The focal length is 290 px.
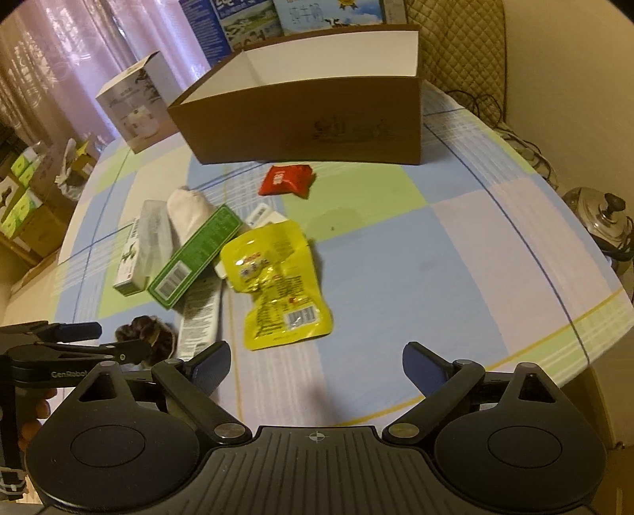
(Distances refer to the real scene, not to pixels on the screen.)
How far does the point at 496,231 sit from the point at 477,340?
0.115 m

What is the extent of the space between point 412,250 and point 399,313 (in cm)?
6.4

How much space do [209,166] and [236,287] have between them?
10.53 inches

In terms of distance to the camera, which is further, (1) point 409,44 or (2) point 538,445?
(1) point 409,44

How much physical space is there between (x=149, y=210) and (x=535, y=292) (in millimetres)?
424

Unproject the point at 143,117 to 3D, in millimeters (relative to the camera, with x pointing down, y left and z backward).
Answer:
(-330, 364, -481)

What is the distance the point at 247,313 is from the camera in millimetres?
274

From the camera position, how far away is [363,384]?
0.214 metres

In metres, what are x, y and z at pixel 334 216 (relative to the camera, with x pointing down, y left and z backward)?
(-0.062, -0.019, -0.311)

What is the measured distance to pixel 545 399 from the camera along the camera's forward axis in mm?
61

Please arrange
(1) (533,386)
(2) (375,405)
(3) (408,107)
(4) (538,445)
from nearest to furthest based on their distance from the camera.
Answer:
(4) (538,445) < (1) (533,386) < (2) (375,405) < (3) (408,107)

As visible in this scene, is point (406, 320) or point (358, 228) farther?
point (358, 228)

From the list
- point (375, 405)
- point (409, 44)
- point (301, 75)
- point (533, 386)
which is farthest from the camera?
point (301, 75)

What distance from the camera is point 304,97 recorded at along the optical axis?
0.281m

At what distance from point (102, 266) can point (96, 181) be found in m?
0.341

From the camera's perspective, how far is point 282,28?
0.539m

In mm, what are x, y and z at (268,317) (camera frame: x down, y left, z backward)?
(38, 42, -254)

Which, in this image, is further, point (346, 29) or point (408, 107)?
point (346, 29)

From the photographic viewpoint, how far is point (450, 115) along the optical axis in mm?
366

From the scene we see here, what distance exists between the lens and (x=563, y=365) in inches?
6.77

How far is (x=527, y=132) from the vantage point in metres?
0.698

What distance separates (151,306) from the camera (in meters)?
0.310

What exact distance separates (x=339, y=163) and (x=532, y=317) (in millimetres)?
282
